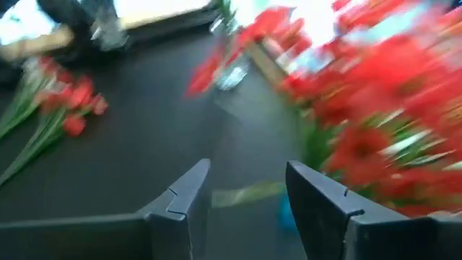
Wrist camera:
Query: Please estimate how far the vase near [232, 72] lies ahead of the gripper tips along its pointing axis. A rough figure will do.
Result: 38 cm.
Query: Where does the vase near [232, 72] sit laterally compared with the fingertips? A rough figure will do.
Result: Left: 2 cm.
